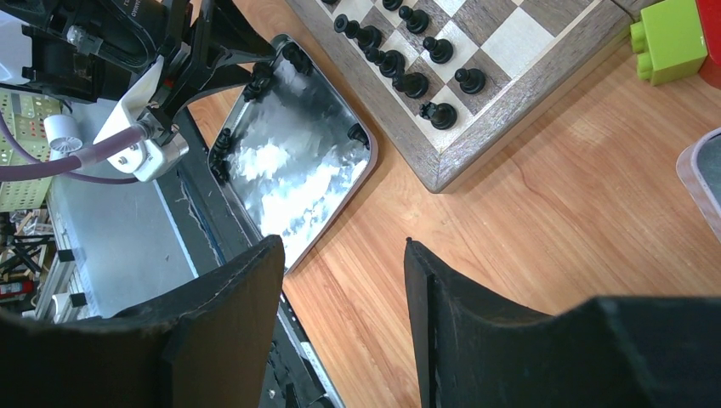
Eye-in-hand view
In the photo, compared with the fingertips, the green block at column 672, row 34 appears higher.
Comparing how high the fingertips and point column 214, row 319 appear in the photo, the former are higher.
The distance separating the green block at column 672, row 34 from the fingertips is 182 millimeters.
